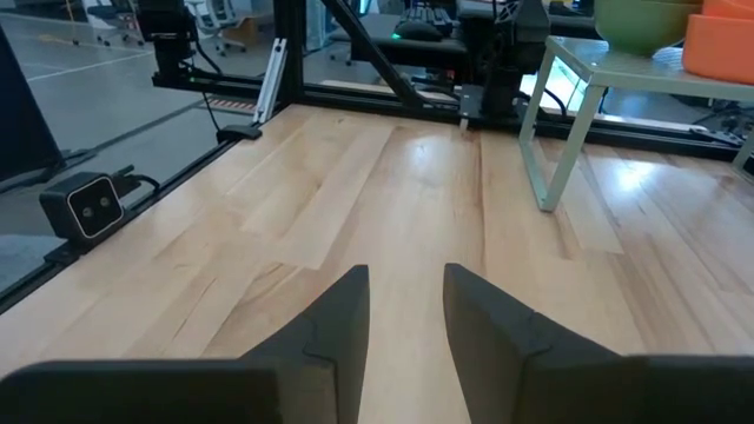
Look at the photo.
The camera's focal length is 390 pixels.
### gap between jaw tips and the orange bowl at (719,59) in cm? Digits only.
41.6

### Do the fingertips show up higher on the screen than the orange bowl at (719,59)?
no

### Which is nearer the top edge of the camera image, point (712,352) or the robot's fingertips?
the robot's fingertips

